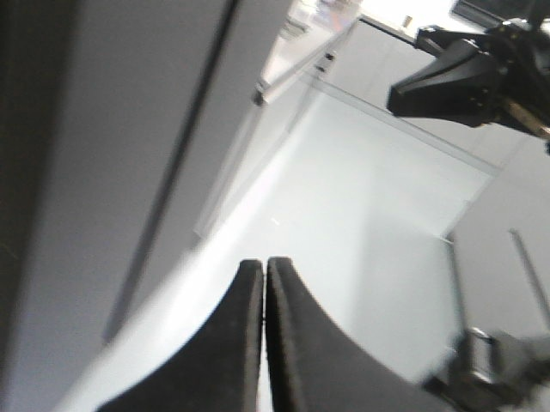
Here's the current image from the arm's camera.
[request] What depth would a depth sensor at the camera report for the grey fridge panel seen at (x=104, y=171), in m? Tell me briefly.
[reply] 0.60 meters from the camera.
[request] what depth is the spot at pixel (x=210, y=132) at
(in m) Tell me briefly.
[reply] Close to 1.02 meters.
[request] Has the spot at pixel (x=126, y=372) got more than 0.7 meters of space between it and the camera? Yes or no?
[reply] Yes
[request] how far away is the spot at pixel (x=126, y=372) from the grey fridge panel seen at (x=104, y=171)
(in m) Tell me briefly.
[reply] Somewhere around 0.89 meters.
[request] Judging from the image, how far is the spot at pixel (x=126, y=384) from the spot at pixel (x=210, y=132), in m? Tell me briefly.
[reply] Approximately 0.78 meters.
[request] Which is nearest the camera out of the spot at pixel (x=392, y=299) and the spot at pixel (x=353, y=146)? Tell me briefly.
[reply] That's the spot at pixel (x=392, y=299).
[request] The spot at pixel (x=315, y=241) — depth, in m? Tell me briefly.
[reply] The depth is 2.06 meters.
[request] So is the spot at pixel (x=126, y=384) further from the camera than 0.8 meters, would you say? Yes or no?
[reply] Yes
